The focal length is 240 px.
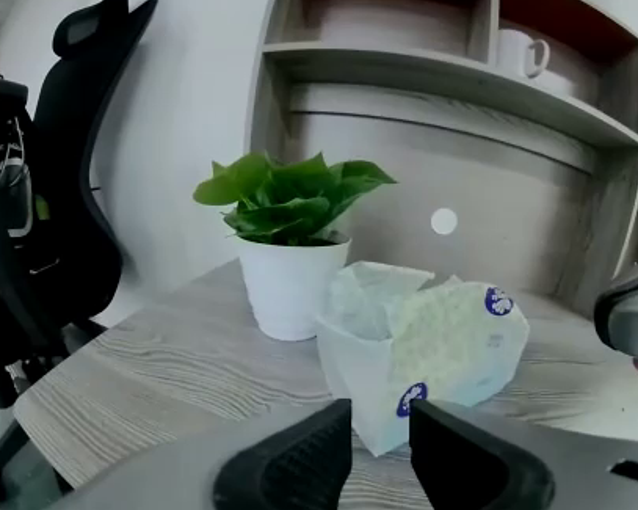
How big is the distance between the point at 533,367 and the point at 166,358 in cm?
36.0

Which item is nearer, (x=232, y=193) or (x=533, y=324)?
(x=232, y=193)

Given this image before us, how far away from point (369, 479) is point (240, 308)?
228 millimetres

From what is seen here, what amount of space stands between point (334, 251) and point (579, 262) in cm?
50.5

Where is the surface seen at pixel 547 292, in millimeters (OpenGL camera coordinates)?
(486, -69, -355)

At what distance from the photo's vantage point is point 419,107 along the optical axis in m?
0.352

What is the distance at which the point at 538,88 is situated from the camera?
19.8cm

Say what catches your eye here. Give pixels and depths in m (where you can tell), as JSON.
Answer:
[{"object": "potted plant", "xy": [287, 239], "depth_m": 0.211}, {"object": "mug", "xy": [519, 51]}]

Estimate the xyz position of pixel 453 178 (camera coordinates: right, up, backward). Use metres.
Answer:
(0.233, 0.146, -0.373)

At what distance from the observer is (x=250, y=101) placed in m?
0.314

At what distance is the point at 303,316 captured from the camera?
21.1 cm

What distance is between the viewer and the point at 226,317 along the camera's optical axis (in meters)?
0.261

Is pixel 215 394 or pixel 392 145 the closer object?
pixel 215 394

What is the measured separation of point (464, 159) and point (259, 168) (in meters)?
0.355

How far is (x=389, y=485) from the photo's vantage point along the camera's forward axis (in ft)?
0.298

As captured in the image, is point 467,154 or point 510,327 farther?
point 467,154

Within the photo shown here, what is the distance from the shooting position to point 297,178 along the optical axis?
0.618 feet

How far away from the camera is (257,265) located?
19.9 centimetres
